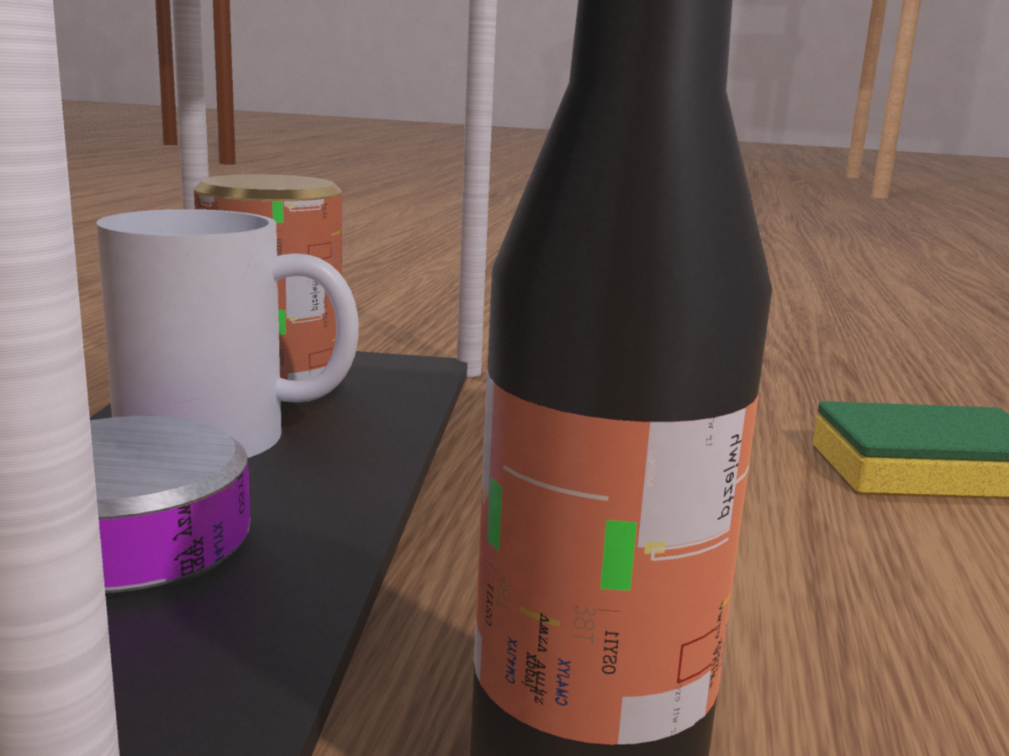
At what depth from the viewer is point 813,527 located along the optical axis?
410 millimetres

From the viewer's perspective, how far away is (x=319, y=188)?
0.48 meters

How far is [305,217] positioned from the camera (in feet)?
1.55

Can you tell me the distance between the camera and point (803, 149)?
9.395 feet

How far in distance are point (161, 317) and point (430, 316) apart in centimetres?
34.2

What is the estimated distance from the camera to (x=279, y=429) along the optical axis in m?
0.45

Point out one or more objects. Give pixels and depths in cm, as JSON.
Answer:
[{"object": "mug", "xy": [208, 320], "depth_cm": 40.0}]

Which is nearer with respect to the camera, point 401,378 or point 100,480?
point 100,480

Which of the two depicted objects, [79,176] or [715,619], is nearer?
[715,619]

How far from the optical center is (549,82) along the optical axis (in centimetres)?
321.1

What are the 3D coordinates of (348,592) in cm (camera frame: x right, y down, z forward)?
(-5.3, 7.2, 32.3)

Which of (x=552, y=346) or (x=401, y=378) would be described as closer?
(x=552, y=346)

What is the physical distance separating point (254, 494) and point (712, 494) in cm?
24.5

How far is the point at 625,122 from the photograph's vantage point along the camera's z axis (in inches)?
7.16

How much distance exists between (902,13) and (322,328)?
4.777 ft

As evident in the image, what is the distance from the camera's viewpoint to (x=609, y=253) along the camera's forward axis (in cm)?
18.1

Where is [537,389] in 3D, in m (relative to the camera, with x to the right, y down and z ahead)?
(0.007, 0.002, 0.192)

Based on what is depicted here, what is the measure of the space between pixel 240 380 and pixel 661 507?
268mm
